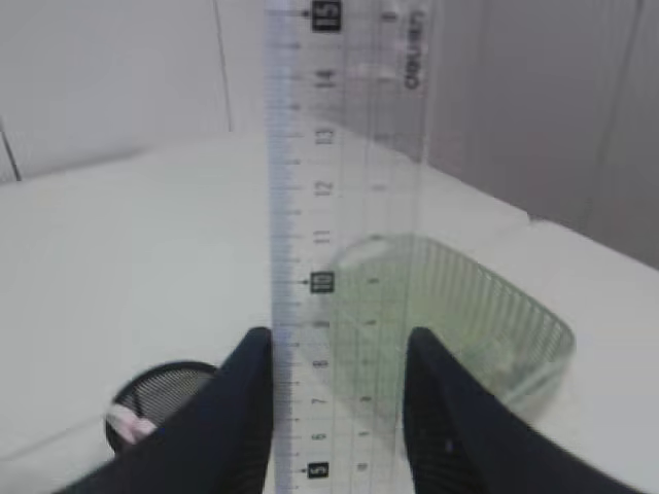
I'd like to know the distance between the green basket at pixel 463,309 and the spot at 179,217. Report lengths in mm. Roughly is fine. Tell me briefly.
Roughly 440 mm in a straight line.

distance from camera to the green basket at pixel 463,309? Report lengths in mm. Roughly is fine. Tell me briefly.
519 mm, roughly.

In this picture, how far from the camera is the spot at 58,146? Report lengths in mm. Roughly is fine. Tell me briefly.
I'd say 884 mm.

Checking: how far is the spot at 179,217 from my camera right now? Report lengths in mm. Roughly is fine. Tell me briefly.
It's 753 mm away.

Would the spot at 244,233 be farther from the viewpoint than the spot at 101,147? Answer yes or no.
No

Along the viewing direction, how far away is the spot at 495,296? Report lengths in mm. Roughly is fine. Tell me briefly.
It's roughly 500 mm from the lens.

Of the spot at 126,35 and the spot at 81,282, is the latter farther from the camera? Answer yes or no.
No

